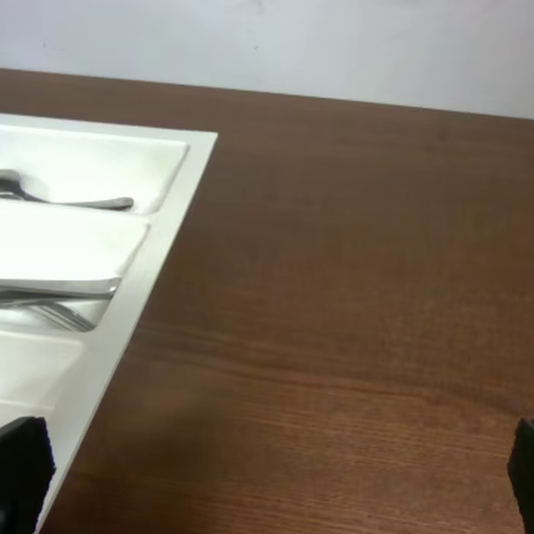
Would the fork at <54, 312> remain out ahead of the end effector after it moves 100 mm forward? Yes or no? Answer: yes
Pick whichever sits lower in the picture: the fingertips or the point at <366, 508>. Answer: the point at <366, 508>
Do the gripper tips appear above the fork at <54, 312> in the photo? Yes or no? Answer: no
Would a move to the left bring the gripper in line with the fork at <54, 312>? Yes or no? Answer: yes
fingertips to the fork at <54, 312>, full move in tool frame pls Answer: left 142 mm / down 82 mm / forward 191 mm
